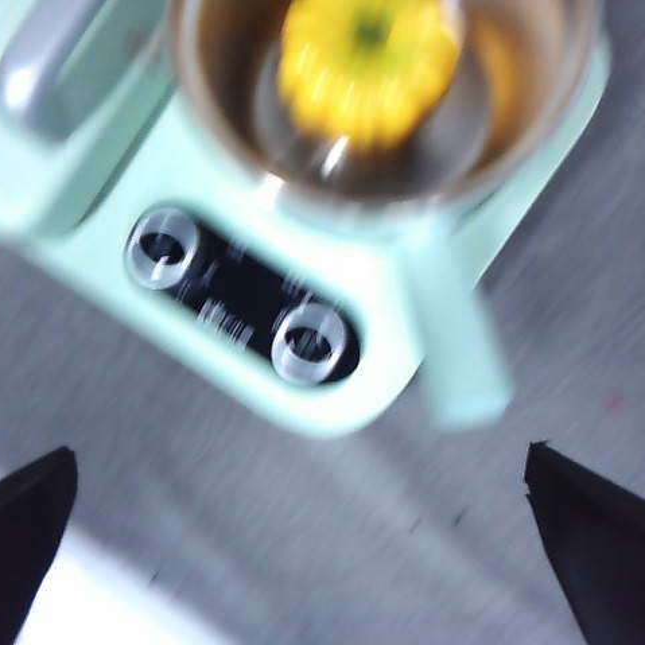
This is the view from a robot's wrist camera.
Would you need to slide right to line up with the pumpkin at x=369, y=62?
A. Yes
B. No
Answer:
A.
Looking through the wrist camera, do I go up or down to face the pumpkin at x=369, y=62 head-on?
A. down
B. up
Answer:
B.
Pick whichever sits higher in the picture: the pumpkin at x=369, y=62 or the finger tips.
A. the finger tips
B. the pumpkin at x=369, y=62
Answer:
B.
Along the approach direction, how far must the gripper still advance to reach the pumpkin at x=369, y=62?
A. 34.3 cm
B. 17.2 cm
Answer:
B.
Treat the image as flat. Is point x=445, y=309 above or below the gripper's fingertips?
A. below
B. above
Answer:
B.
